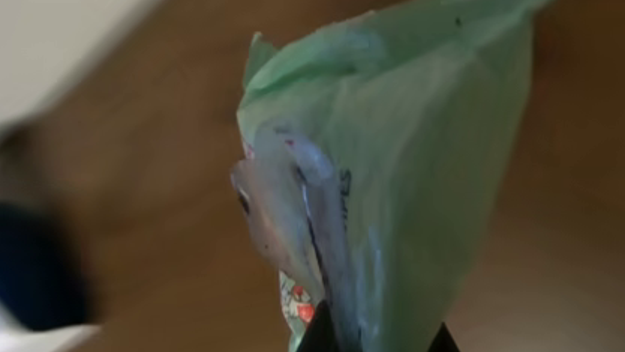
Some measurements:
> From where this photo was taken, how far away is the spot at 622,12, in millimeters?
182
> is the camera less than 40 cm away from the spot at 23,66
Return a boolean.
True
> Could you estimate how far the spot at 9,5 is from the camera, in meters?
0.276
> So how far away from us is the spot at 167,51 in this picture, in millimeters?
316
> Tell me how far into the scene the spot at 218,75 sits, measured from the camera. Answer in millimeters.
296
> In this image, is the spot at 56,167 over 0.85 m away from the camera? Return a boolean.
False
